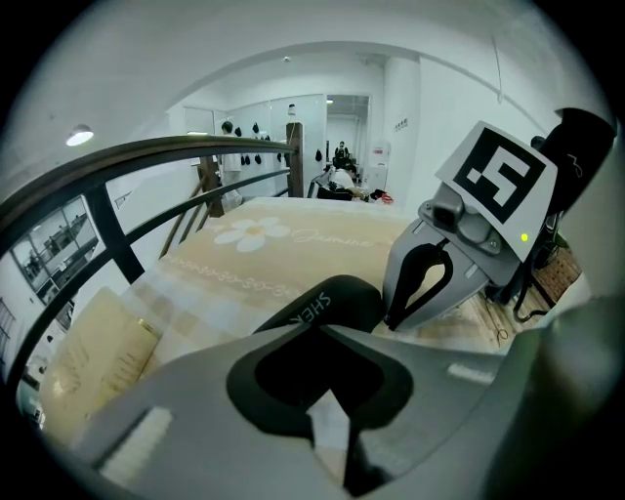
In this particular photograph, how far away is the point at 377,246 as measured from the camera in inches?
11.32

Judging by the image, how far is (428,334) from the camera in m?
0.133

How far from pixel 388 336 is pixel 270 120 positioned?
13.184 feet

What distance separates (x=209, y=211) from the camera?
1954 mm

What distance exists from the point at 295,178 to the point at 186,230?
1.554 metres

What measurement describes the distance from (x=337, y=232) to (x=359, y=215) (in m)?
0.144

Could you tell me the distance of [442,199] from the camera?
91mm

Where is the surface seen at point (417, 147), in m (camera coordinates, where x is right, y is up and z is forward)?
(1.037, 1.053, 1.127)

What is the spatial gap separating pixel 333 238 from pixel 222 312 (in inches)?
9.42

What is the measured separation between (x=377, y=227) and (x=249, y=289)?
0.329 meters

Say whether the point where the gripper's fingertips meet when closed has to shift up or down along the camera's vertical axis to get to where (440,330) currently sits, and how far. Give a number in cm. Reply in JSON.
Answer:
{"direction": "down", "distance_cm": 4.2}

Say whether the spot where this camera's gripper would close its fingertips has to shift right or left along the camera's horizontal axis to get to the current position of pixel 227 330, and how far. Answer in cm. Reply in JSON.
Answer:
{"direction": "left", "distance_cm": 10.6}

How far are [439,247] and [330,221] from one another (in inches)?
11.59

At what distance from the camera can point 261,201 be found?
1.782ft

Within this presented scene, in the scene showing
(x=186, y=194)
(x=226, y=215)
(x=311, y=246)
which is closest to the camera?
(x=311, y=246)

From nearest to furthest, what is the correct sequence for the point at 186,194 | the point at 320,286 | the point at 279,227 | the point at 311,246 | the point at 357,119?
the point at 320,286, the point at 311,246, the point at 279,227, the point at 186,194, the point at 357,119

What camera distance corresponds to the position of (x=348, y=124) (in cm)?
319.6

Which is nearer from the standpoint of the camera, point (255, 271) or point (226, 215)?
point (255, 271)

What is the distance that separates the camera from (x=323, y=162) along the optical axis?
3059 millimetres

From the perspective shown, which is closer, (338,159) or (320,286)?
(320,286)

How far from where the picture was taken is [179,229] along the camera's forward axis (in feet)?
4.797

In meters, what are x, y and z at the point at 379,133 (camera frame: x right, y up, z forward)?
(1.213, 2.232, 2.197)

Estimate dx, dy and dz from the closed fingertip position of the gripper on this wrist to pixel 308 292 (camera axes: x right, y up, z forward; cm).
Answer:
(-1.4, 1.6, 2.3)

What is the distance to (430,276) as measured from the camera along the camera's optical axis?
0.688 ft

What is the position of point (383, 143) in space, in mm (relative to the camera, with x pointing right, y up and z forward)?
(1115, 1776, 1953)

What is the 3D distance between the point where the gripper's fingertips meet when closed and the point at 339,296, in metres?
0.027

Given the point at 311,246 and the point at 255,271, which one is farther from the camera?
the point at 311,246
